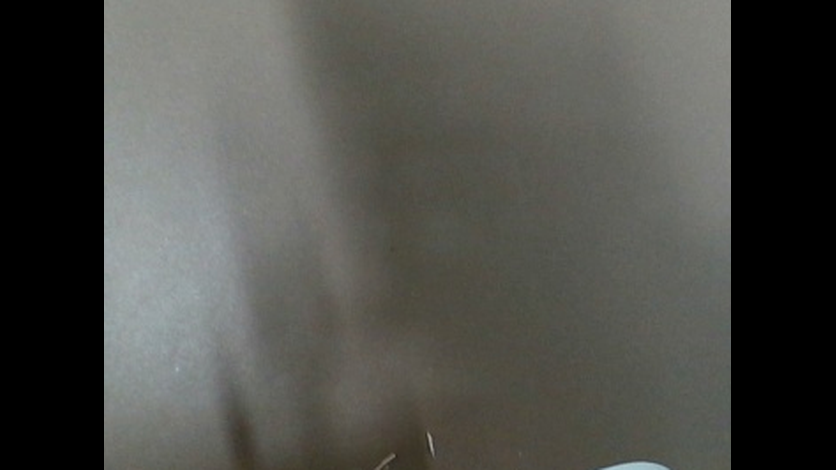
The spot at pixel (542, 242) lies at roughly 30 centimeters from the camera.
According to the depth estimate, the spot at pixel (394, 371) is 30 centimeters from the camera.
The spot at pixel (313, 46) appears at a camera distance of 28 centimeters.
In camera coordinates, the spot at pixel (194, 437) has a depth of 28 centimeters.
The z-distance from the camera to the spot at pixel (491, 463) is 30 centimeters.
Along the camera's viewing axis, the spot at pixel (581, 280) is 31 centimeters out.
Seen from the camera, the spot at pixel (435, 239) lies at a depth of 30 centimeters.
